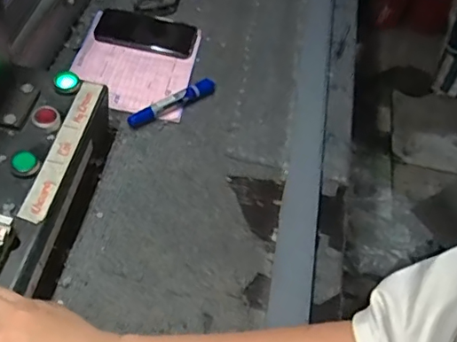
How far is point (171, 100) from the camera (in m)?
0.691
